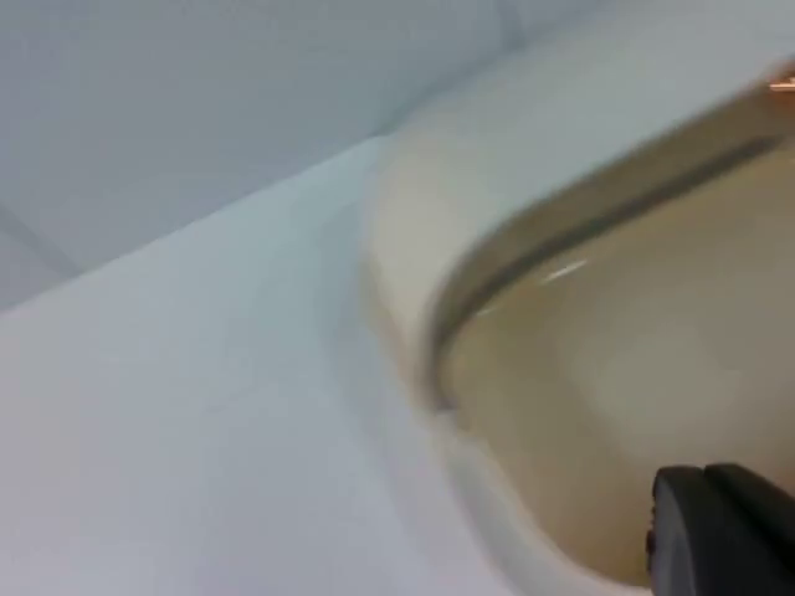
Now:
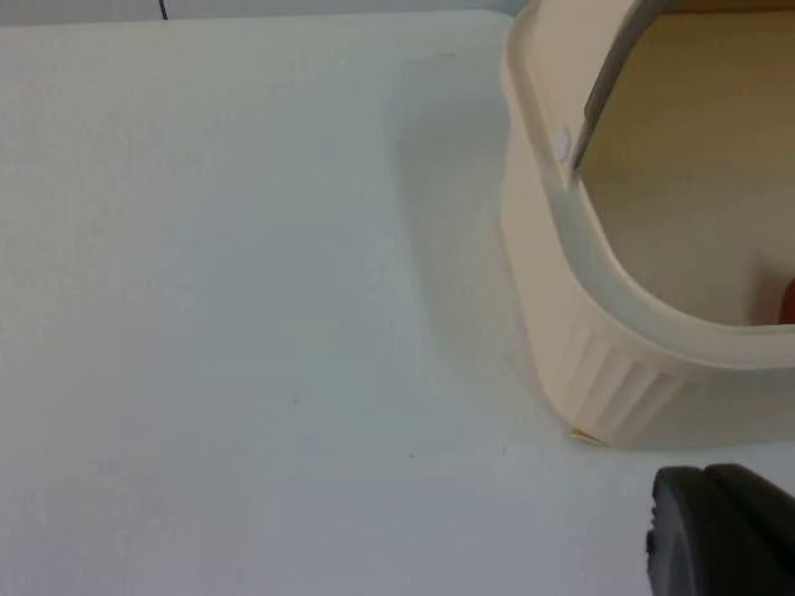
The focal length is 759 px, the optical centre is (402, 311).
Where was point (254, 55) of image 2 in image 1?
[175, 279]
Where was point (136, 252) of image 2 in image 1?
[118, 551]
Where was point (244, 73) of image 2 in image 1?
[170, 304]
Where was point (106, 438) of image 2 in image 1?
out of view
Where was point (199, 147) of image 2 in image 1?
[148, 406]
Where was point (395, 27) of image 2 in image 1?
[300, 193]
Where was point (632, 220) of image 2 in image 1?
[589, 338]
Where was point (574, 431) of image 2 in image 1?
out of view
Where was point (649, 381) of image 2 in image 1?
out of view
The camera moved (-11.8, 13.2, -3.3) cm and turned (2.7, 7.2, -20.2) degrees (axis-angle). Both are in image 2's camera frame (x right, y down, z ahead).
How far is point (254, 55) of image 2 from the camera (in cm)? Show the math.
In image 1: (175, 279)
Lens distortion: small
With the camera's turn undone = (175, 279) rotated by (-2.7, -7.2, 20.2) degrees = (90, 217)
Disparity in x = 90 - 254 = -164 px
Pixels from centre = 90 - 402 = -312 px
Depth = (focal length * move right - pixels from centre * move ahead) / disparity = (759 * (-11.8) - (-312) * (-3.3)) / (-164) = (-8956.2 - 1029.6) / (-164) = -9985.8 / (-164) = 60.9 cm
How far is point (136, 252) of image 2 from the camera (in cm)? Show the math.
In image 1: (118, 551)
Lens distortion: small
With the camera's turn undone = (118, 551) rotated by (-2.7, -7.2, 20.2) degrees = (-79, 467)
Disparity in x = -79 - 136 = -215 px
Pixels from centre = -79 - 402 = -481 px
Depth = (focal length * move right - pixels from centre * move ahead) / disparity = (759 * (-11.8) - (-481) * (-3.3)) / (-215) = (-8956.2 - 1587.3) / (-215) = -10543.5 / (-215) = 49.0 cm
